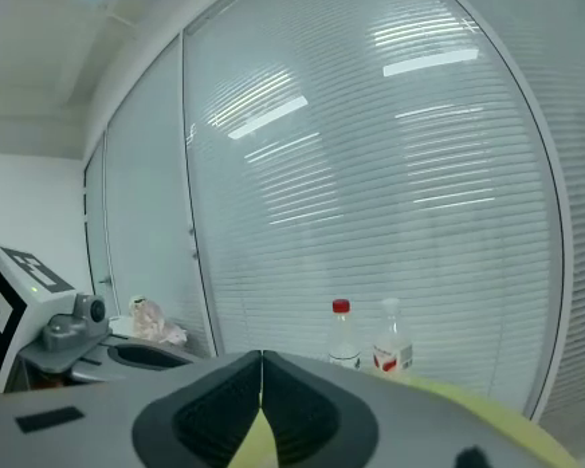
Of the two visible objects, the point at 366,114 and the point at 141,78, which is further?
the point at 141,78

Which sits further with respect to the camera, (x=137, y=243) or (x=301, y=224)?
(x=137, y=243)

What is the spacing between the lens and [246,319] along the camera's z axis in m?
0.680

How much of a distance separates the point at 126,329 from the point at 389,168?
4.454 feet

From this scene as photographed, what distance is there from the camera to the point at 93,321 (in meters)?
0.102

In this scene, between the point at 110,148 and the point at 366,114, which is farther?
the point at 110,148

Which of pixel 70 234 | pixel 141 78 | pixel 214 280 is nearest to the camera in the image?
pixel 214 280

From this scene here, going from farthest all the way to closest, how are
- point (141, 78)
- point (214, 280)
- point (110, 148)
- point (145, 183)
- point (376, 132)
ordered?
point (110, 148), point (141, 78), point (145, 183), point (214, 280), point (376, 132)

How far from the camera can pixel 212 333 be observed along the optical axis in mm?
715

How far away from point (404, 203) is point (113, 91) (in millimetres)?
2450

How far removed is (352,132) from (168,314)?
1.099 metres

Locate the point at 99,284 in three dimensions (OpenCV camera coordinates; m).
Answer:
(-1.829, 0.463, 1.379)

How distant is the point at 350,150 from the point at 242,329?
2.267 ft

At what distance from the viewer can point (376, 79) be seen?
49.3 centimetres

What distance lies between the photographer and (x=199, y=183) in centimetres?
75.6

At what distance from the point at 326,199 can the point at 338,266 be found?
185 millimetres

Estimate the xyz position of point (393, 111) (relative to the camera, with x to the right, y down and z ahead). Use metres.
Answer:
(0.272, -0.320, 0.481)

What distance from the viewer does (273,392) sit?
0.082m

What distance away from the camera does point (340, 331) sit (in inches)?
14.10

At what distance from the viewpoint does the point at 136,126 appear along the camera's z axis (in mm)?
1000

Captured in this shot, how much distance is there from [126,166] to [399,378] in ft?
5.356

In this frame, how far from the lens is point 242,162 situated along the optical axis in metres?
0.673

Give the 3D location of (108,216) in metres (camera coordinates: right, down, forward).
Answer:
(-1.436, -0.171, 1.207)
